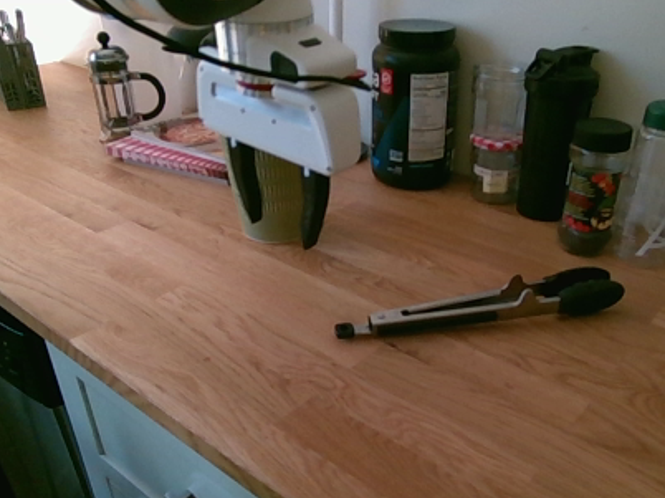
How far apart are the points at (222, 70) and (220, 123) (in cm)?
5.8
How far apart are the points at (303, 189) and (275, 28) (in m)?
0.147
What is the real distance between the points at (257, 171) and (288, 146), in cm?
9.6
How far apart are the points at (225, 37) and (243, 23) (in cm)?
2.8
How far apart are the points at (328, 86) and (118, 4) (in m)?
0.176
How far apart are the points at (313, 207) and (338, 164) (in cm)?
7.3
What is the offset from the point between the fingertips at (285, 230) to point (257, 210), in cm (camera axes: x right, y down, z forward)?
-3.3, -2.3, 1.4
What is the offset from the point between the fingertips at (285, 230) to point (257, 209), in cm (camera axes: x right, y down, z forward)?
-3.2, -2.5, 1.3
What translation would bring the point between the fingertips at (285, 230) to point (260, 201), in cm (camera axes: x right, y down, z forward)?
-2.9, -3.4, 1.2
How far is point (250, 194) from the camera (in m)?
0.697
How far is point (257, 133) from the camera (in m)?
0.631
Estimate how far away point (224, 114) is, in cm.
66.1
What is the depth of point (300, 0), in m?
0.549
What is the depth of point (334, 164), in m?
0.572
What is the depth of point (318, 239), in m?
0.667
